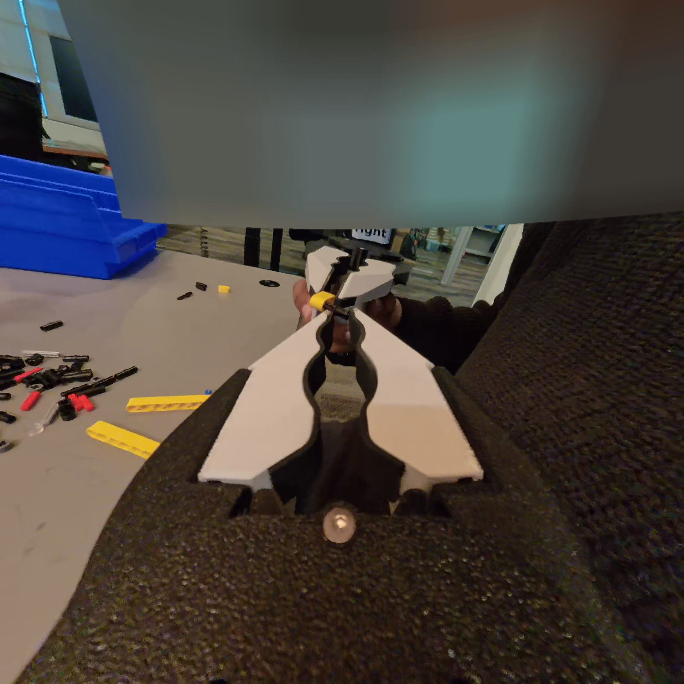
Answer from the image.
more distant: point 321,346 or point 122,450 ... point 122,450
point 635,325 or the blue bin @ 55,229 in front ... point 635,325
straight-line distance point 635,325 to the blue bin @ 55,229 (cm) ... 51
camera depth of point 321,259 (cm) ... 20
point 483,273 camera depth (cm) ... 462
